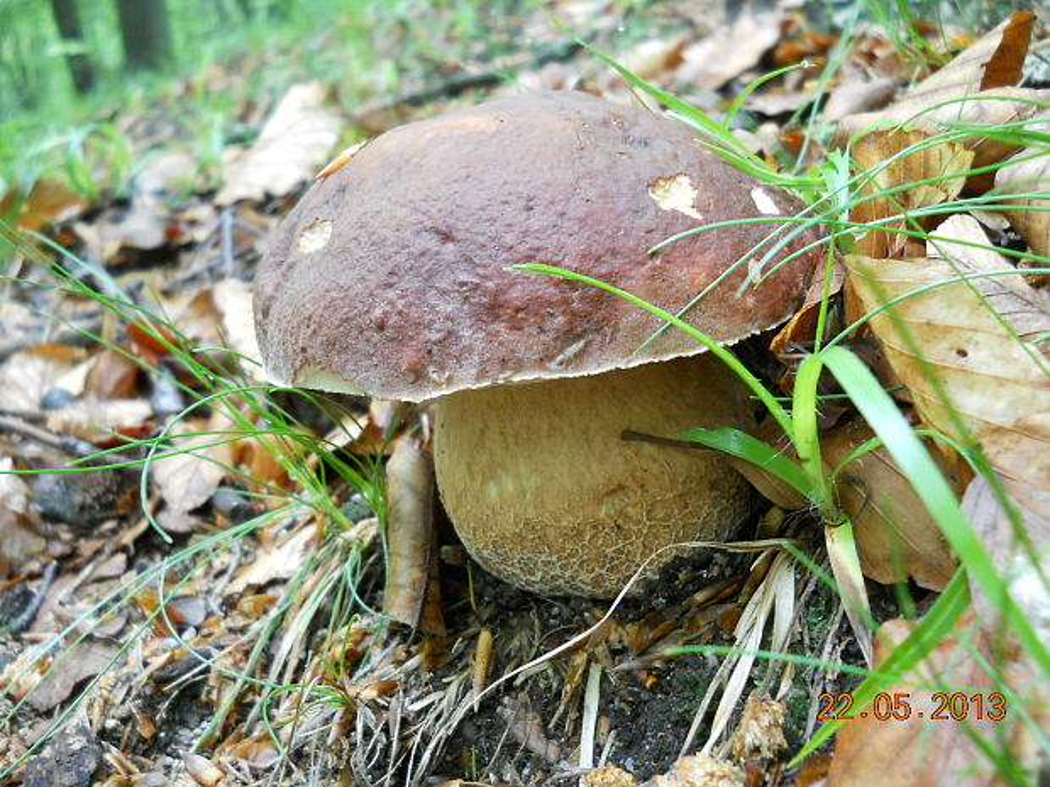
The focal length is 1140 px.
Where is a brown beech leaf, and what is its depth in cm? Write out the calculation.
Location: (956, 78)
Endpoints: (840, 143), (1033, 19)
Apparent span = √((1033 - 840)² + (143 - 19)²) = 229 px
True span ≈ 5.4 cm
Distance from the camera = focal length · true span / apparent span = 1140 · 5.4 / 229 = 26.9 cm
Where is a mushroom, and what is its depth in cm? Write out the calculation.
Location: (536, 335)
Endpoints: (353, 158), (744, 508)
Apparent span = √((744 - 353)² + (508 - 158)²) = 525 px
True span ≈ 10.4 cm
Distance from the camera = focal length · true span / apparent span = 1140 · 10.4 / 525 = 22.6 cm
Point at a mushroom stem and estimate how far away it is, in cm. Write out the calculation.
Location: (590, 474)
Endpoints: (444, 498), (752, 420)
Apparent span = √((752 - 444)² + (498 - 420)²) = 318 px
True span ≈ 6.9 cm
Distance from the camera = focal length · true span / apparent span = 1140 · 6.9 / 318 = 24.7 cm
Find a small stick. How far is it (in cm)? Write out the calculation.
Location: (590, 716)
Endpoints: (585, 767), (595, 662)
Apparent span = √((595 - 585)² + (767 - 662)²) = 105 px
True span ≈ 2.3 cm
Distance from the camera = focal length · true span / apparent span = 1140 · 2.3 / 105 = 25.0 cm
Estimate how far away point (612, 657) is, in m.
0.254
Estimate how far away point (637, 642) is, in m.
0.253
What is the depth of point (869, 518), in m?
0.220
